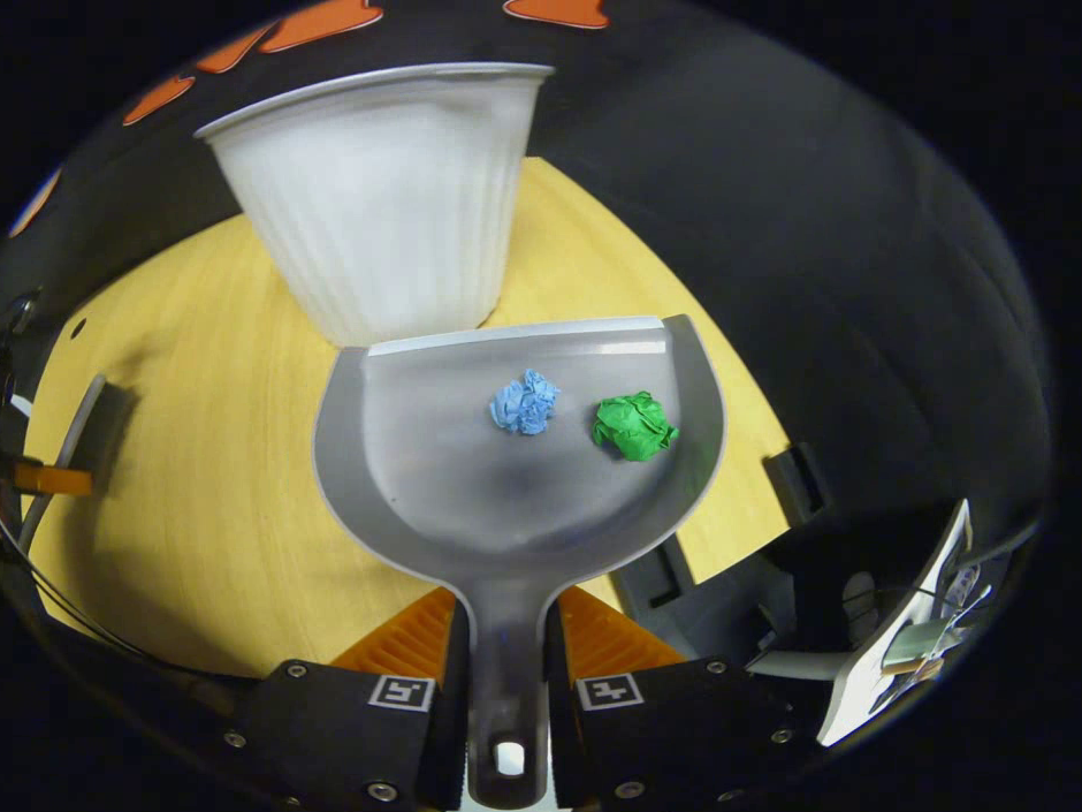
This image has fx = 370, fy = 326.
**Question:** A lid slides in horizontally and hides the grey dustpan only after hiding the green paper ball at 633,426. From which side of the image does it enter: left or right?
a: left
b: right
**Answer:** b

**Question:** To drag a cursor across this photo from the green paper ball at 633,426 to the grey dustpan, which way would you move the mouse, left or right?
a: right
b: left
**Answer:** b

